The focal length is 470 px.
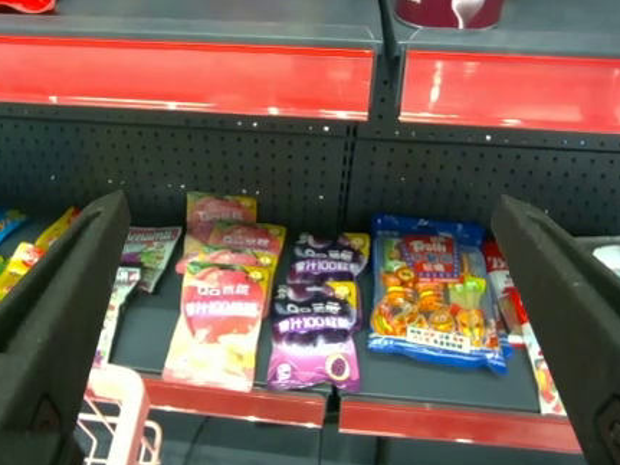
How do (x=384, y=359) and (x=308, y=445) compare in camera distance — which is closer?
(x=384, y=359)

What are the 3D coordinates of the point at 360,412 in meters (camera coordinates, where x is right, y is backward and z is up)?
(0.059, -0.553, -0.211)

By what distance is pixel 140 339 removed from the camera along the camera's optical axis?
595mm

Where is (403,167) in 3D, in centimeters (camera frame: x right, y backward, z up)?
(13.3, -68.0, 9.2)

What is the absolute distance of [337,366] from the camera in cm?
56.2

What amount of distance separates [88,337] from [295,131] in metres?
0.573

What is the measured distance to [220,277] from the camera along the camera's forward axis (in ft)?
2.039

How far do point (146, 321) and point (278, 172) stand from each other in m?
0.284

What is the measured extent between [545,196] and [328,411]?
43.8 centimetres

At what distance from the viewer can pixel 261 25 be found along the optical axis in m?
0.281

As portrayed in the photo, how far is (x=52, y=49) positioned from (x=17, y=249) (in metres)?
0.500

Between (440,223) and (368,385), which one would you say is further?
(440,223)

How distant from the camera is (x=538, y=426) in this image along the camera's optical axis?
0.553 metres

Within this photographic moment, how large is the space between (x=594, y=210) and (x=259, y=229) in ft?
1.633

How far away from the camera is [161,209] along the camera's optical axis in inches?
29.97

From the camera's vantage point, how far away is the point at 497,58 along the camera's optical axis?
0.264 m

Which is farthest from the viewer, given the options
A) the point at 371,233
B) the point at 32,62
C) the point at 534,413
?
the point at 371,233

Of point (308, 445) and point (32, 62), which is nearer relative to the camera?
point (32, 62)

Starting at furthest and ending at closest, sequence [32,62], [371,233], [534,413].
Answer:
1. [371,233]
2. [534,413]
3. [32,62]

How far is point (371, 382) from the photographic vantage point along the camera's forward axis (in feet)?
1.846

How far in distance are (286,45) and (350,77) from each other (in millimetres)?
41

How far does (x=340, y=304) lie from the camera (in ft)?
2.066

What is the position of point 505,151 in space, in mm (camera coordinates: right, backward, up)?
(266, -655, 110)
